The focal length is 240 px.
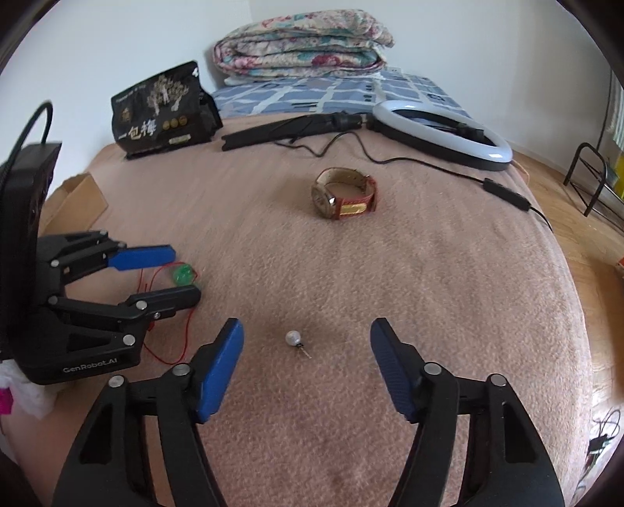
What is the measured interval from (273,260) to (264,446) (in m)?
0.12

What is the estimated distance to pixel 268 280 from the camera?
0.530ft

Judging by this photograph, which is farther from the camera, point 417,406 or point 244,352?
point 244,352

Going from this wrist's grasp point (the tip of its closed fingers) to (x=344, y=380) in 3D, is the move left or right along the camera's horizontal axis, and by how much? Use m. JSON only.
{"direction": "right", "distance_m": 0.019}

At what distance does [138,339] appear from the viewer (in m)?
0.10

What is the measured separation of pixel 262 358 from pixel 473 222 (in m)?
0.21

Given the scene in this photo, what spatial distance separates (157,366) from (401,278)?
17.3 centimetres

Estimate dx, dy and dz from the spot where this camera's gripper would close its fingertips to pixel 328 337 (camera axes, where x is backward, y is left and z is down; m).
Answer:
(-0.003, -0.011, 0.008)

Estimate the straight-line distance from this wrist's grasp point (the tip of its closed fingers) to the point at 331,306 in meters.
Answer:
0.02

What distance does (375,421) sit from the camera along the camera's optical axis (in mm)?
100

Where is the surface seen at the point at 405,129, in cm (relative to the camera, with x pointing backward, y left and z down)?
(-26.4, -12.8, -17.1)

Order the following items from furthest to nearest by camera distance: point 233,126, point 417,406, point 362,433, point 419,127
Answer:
1. point 233,126
2. point 419,127
3. point 362,433
4. point 417,406

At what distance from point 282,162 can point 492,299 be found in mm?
252

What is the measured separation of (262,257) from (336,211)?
0.07m

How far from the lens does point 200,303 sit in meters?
0.15

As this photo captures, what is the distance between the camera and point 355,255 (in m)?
0.17

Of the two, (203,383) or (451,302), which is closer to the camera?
(203,383)

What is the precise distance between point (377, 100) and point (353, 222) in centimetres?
50.1

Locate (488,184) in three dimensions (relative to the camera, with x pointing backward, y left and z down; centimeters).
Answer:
(-21.1, -21.2, -8.8)

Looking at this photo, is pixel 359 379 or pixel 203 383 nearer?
pixel 203 383

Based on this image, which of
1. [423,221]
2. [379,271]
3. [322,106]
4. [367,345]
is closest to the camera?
[367,345]

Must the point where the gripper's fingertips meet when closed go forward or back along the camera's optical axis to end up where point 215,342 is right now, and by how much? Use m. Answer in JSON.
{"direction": "back", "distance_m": 0.039}

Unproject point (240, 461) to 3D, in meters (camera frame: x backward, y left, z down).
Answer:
(-0.089, 0.035, 0.106)

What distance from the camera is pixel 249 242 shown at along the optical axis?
0.19m

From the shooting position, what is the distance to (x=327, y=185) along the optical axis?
8.64 inches

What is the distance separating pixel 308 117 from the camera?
0.30 m

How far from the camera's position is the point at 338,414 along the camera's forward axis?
104 millimetres
